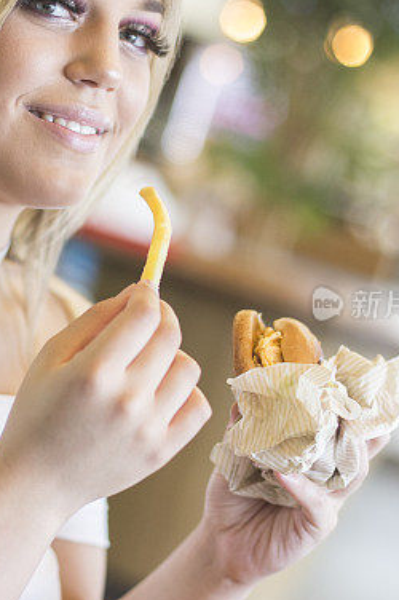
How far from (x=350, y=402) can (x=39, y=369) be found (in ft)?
0.62

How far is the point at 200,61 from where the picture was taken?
6.20m

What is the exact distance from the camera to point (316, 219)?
2465 millimetres

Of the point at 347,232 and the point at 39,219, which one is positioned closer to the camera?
the point at 39,219

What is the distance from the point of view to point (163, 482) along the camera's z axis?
41.9 inches

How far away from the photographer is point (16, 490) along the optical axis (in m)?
0.64

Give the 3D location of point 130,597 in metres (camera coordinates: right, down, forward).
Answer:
(-0.06, 0.26, 0.98)

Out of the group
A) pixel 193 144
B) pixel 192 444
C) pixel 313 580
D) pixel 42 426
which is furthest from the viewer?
pixel 193 144

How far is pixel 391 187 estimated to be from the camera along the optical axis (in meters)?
5.26

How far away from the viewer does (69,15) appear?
2.54 ft

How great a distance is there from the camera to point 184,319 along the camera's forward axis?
102 cm

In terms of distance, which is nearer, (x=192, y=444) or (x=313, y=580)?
(x=192, y=444)

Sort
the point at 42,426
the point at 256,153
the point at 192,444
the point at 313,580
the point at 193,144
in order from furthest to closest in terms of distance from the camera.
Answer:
the point at 193,144
the point at 313,580
the point at 256,153
the point at 192,444
the point at 42,426

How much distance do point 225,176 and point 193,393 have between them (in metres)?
3.40

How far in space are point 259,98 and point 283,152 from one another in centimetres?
28

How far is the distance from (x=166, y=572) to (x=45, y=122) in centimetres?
39

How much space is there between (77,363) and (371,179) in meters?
2.47

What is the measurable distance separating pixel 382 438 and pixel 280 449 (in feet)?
0.32

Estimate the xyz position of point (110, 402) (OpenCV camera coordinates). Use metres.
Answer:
(-0.05, 0.06, 0.63)

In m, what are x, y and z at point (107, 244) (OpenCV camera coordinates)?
(-0.11, -0.07, 1.38)

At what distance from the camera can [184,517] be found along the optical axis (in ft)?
3.36

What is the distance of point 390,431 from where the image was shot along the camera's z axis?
28.7 inches

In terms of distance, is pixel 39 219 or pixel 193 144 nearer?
pixel 39 219
